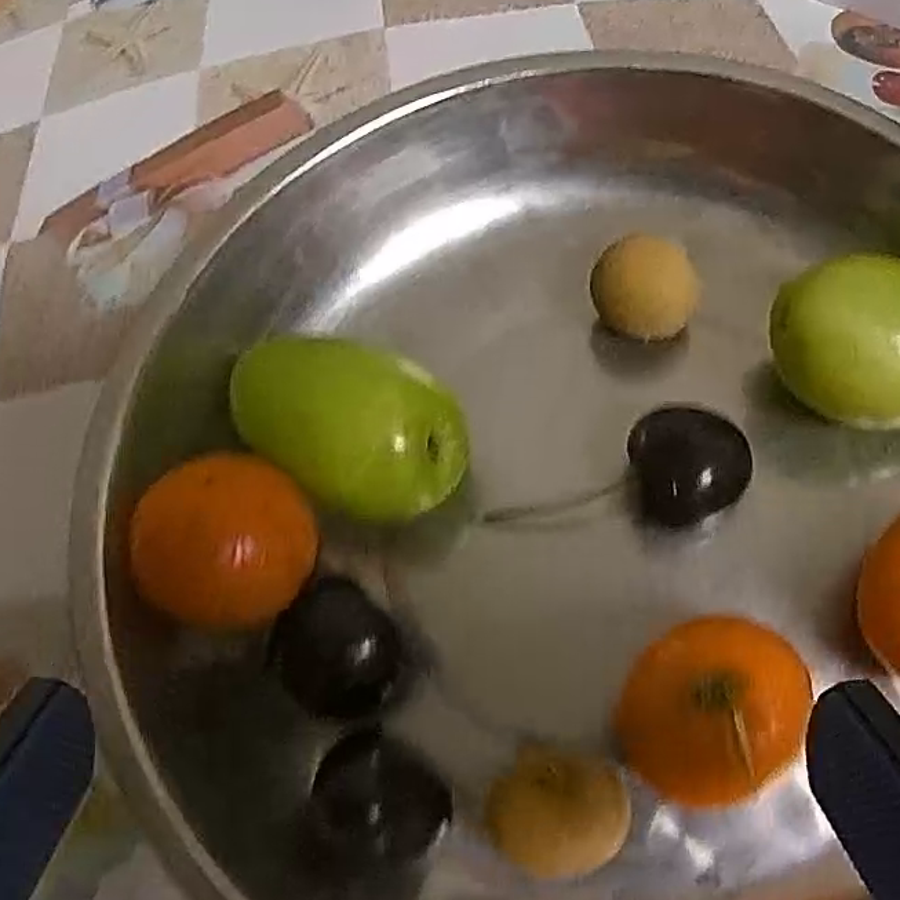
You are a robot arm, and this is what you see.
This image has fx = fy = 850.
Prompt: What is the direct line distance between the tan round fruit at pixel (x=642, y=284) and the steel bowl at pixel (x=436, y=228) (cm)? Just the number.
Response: 6.0

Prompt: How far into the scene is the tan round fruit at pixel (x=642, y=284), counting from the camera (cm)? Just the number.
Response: 18.8

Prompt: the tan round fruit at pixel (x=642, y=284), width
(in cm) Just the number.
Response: 2.6

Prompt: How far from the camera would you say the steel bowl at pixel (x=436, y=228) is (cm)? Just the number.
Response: 21.9

